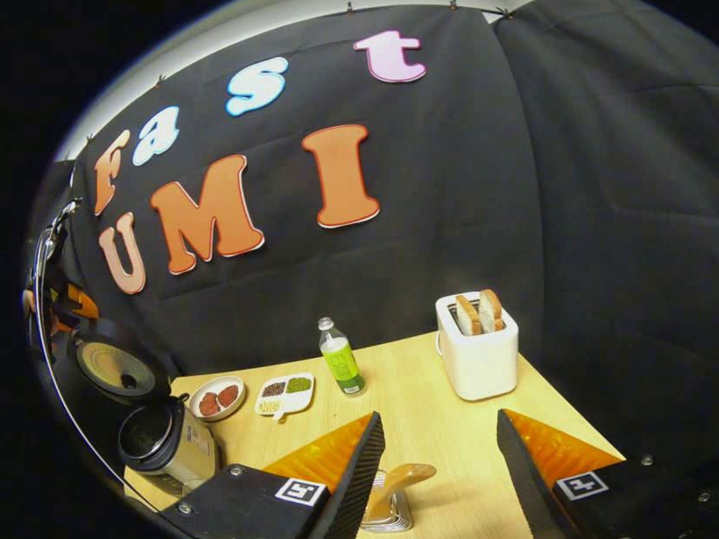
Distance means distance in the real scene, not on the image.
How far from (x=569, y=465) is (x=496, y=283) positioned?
790mm

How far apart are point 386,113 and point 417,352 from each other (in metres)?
0.732

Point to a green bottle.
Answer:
(341,357)

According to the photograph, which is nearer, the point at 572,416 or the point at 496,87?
the point at 572,416

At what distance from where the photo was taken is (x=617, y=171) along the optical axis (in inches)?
15.92

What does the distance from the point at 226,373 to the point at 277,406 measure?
0.388 meters

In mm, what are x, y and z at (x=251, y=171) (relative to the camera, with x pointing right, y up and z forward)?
(-310, 299, 691)

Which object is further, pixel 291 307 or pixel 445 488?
pixel 291 307

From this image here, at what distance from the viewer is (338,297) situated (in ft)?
2.586

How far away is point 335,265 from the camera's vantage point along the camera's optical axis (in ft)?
2.508

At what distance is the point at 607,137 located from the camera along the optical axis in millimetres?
402

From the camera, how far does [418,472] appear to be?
16.6cm

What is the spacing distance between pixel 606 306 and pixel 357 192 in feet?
2.417

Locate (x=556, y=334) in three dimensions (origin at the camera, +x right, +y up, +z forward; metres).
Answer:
(0.611, -0.231, 0.703)

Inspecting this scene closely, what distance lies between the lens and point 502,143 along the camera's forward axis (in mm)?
666

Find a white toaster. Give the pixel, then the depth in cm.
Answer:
[477,345], 39.6 cm

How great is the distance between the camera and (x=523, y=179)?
0.688 meters

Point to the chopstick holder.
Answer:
(384, 514)

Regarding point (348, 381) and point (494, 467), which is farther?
point (348, 381)

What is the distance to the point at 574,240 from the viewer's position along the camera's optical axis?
0.594 meters
